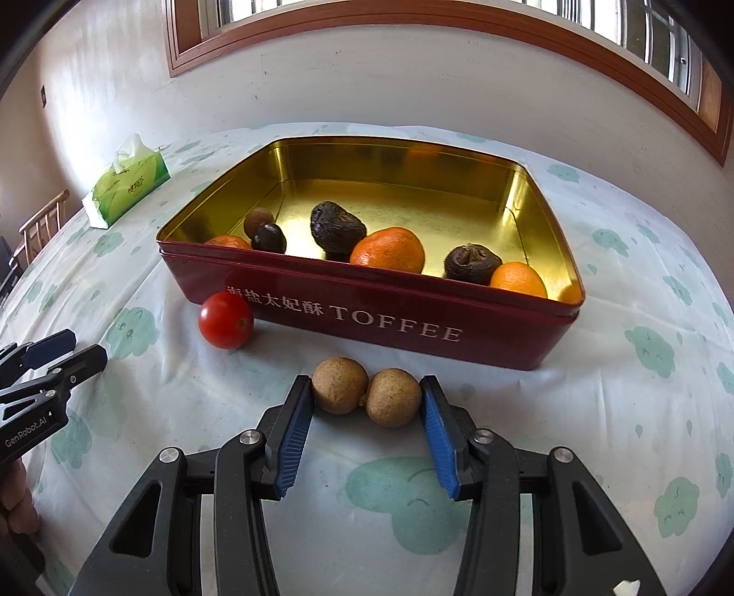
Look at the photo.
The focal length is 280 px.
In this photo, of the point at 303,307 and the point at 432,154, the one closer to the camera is the point at 303,307.
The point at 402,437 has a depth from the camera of 11.4 cm.
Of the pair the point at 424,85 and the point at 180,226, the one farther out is the point at 424,85.
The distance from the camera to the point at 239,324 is 13.2 cm.
